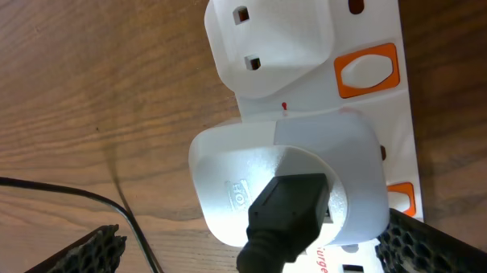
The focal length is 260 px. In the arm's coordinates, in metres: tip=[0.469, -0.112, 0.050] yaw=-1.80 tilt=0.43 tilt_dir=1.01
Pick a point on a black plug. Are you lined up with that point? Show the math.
Black plug: at (289, 208)
Where the gripper would land: (239, 235)
Gap right in the image ≈ 0.023 m
Gap up in the image ≈ 0.030 m
Image right, in the arm's axes = (cos(yaw), sin(yaw)) = (cos(-1.80), sin(-1.80)) = (-0.227, -0.974)
Image up, in the arm's axes = (-sin(yaw), cos(yaw)) = (0.974, -0.227)
Move = gap right * image right + gap up * image up = 0.023 * (-0.227, -0.974) + 0.030 * (0.974, -0.227) = (0.024, -0.029) m
Target = tip + move = (0.469, -0.112) + (0.024, -0.029) = (0.493, -0.141) m
Distance to move = sqrt(0.024^2 + (-0.029)^2) = 0.038 m
Lined up (within 0.02 m)? 0.038 >= 0.02, so no
